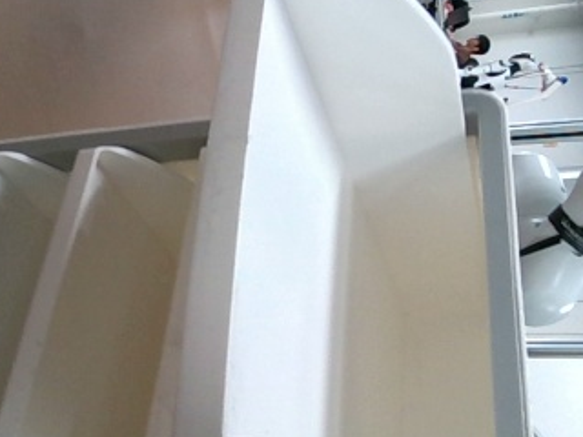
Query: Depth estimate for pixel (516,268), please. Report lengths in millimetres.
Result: 278 mm.
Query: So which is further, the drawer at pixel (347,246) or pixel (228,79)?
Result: Probably the drawer at pixel (347,246).
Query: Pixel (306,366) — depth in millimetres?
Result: 277 mm from the camera.
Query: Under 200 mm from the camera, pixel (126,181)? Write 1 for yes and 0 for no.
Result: 0
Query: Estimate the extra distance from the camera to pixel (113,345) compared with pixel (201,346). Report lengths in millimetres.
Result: My estimate is 190 mm.
